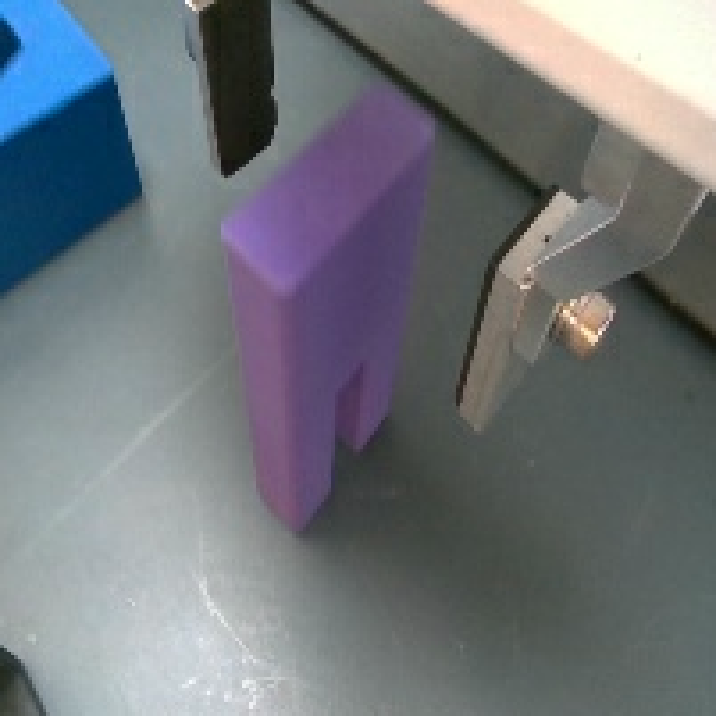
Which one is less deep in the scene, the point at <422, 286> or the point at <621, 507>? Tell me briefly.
The point at <621, 507> is the nearer one.

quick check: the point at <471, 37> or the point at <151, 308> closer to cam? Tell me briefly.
the point at <151, 308>

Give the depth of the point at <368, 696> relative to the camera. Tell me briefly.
About 0.171 m from the camera.

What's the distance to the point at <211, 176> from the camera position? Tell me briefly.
It's roughly 0.263 m from the lens.

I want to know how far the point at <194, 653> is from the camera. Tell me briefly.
Somewhere near 0.172 m.

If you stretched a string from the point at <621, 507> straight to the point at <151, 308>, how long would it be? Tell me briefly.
Straight line: 0.191 m.

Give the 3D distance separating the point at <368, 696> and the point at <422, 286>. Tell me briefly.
0.126 m or so.

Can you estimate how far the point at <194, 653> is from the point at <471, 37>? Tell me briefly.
Around 0.239 m, point to point.

